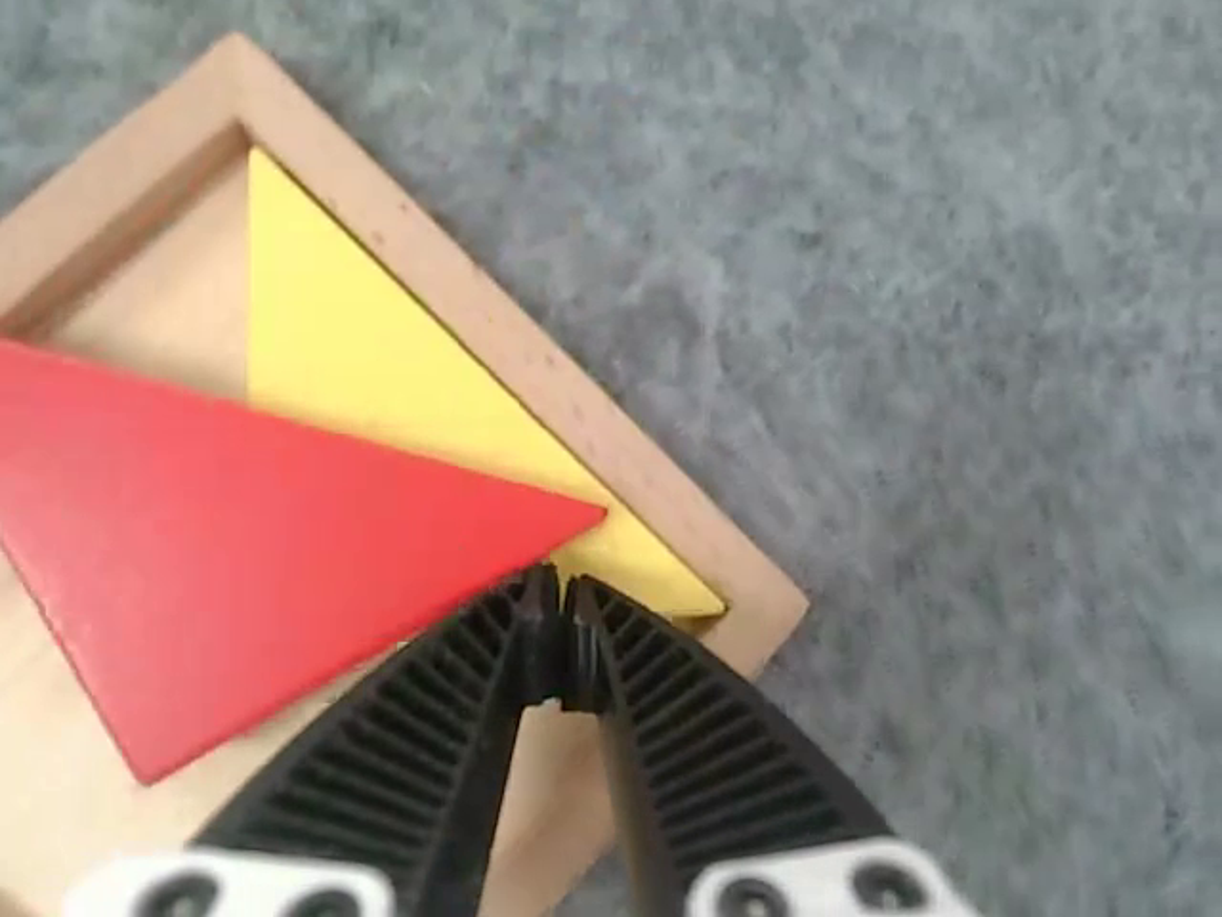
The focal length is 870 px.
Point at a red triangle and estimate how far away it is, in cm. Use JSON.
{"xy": [218, 554], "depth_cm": 12.6}
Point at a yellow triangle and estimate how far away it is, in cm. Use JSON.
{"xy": [350, 354], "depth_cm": 14.1}
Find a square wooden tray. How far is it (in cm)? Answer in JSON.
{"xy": [125, 253], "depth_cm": 14.1}
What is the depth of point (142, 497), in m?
0.12
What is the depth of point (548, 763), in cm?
14.6
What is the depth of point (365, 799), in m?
0.09
